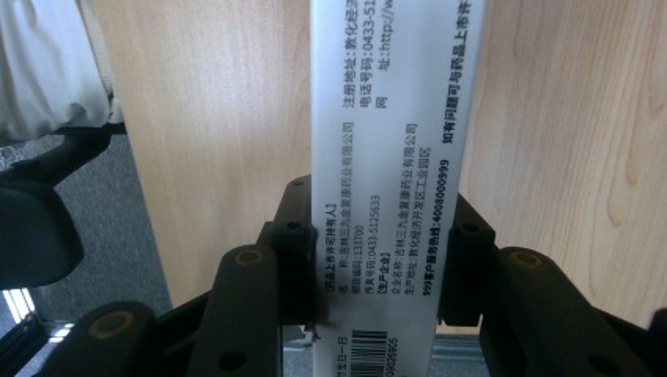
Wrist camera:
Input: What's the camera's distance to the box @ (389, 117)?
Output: about 6.4 centimeters
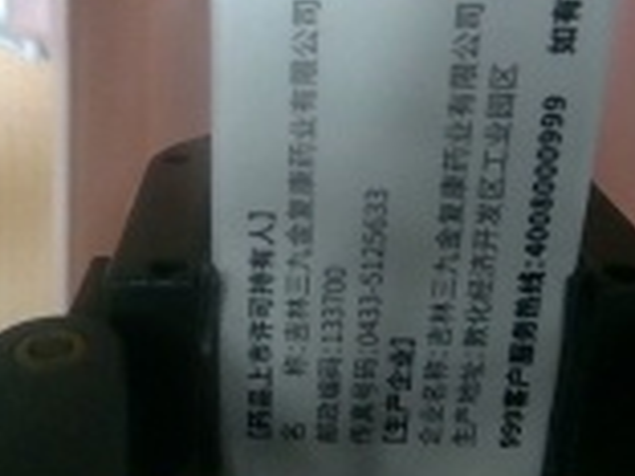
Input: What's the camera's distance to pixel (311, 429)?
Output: about 8.0 centimeters
